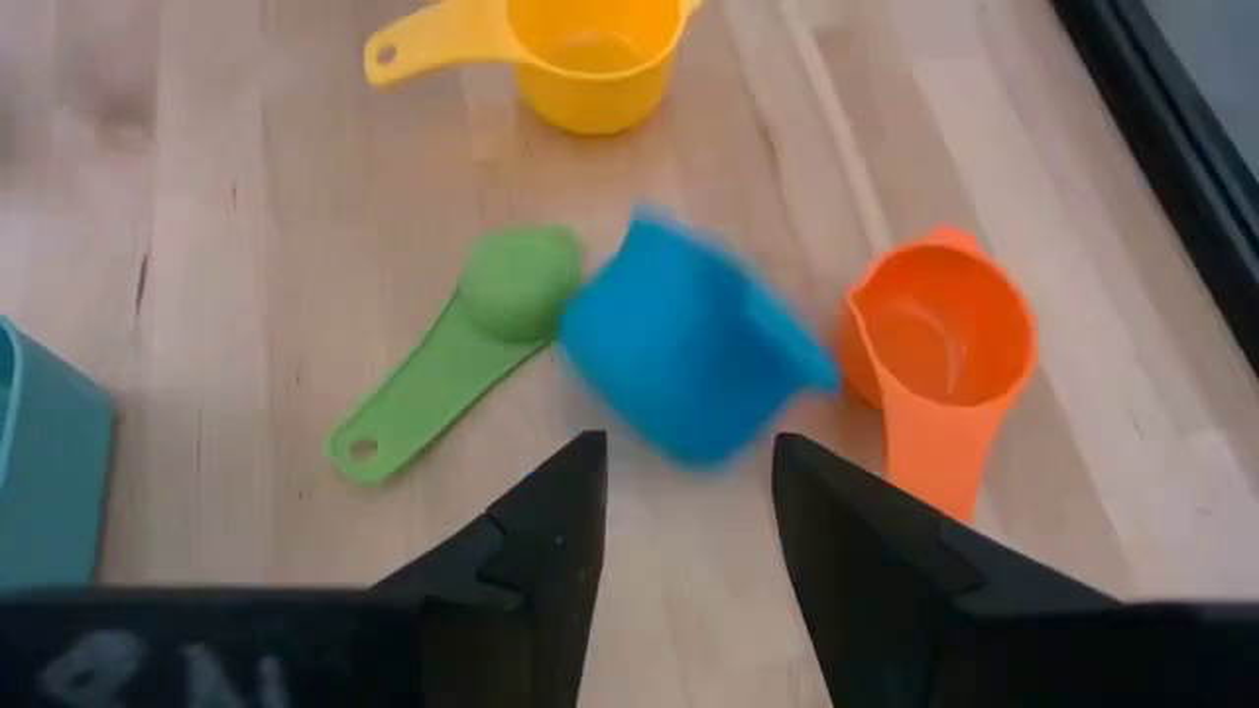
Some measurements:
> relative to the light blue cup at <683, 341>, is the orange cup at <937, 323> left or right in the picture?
Right
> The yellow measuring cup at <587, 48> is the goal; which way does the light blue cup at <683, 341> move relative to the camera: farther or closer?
Farther
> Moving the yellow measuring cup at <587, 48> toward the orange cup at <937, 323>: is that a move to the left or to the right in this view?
Right
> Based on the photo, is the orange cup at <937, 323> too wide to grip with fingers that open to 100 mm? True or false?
False
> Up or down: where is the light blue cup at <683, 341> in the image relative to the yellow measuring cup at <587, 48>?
Down
